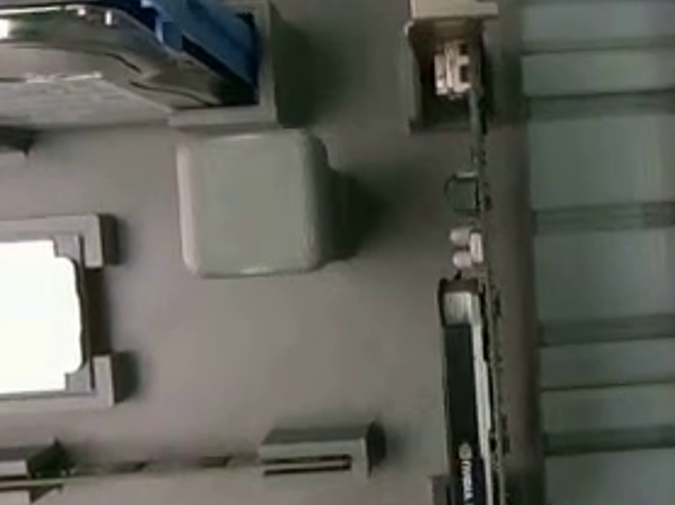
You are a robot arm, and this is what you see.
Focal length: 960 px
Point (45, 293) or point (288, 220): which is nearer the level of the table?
point (45, 293)
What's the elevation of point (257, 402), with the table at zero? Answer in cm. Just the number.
0.0
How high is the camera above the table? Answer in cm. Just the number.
33.3
